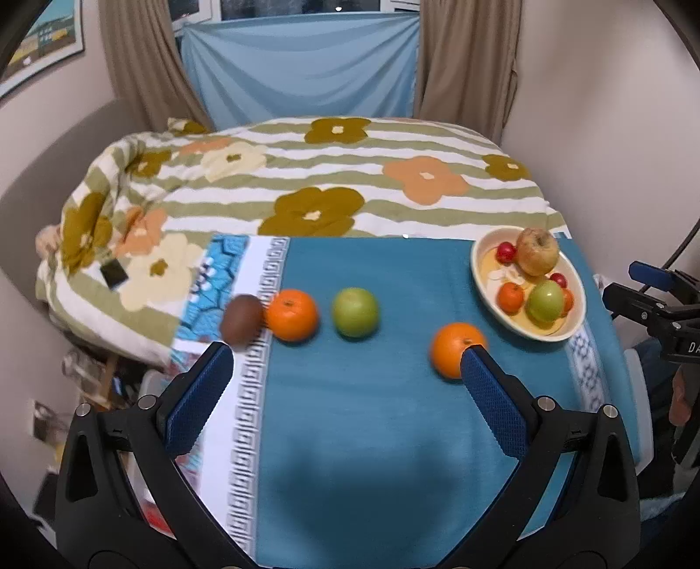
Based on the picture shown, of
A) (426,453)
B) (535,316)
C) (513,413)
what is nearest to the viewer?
(513,413)

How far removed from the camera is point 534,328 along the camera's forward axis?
0.934 feet

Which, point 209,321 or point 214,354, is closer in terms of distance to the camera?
point 214,354

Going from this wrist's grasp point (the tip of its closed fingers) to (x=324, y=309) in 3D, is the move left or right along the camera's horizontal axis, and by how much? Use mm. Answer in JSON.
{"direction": "left", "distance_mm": 28}

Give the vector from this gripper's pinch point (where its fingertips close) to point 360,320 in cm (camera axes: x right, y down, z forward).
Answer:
(1.2, 1.8, 13.9)

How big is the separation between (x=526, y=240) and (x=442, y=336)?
199 millimetres

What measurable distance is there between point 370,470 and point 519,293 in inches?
10.39

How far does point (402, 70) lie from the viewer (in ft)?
3.868

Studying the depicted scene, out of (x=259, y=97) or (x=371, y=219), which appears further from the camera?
(x=259, y=97)

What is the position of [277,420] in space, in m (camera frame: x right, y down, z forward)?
(-0.071, 0.153, 0.232)

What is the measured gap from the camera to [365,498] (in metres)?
0.181

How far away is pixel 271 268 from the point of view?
0.357 meters

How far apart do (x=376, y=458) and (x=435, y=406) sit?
80 mm

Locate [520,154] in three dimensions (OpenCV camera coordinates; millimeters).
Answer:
(882, -580, 1094)

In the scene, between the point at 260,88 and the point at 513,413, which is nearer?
the point at 513,413

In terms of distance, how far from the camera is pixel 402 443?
218mm

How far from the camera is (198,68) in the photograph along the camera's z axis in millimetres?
1025

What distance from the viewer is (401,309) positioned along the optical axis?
12.51 inches

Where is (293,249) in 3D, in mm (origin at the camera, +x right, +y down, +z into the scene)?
(-79, -26, 380)

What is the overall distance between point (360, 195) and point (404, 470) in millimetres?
680

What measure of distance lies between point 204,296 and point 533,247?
45.2cm

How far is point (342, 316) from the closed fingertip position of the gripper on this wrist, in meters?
0.141

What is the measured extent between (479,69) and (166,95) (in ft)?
5.787

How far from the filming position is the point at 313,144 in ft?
3.223

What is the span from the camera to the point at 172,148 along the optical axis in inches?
37.64

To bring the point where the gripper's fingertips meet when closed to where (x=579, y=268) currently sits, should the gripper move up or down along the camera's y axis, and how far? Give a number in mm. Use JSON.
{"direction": "up", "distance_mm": 33}

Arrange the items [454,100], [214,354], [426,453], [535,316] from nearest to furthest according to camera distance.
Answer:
[214,354] → [426,453] → [535,316] → [454,100]
